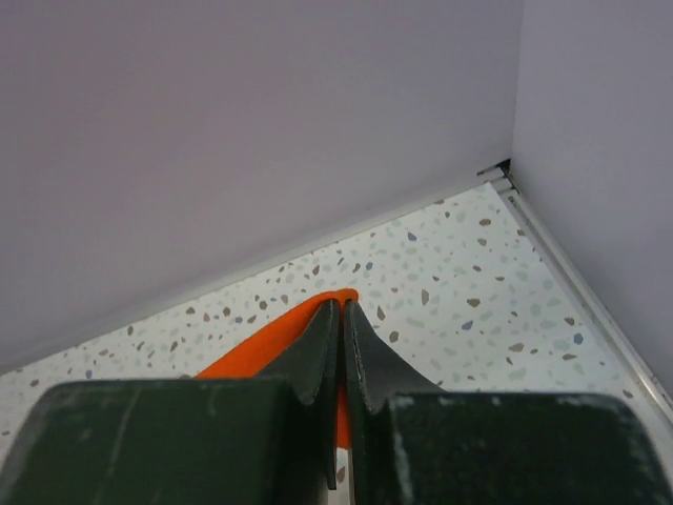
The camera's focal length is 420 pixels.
Q: What's the distance to pixel column 32, row 449 from the camera position?
A: Somewhere near 31mm.
Q: What's the distance to pixel column 119, row 263 from the camera position?
A: Somewhere near 687mm.
Q: What's the distance to pixel column 548, row 293 from the camera position?
A: Somewhere near 601mm.
Q: What's the distance to pixel column 651, row 156 from the camera position?
A: Somewhere near 409mm.
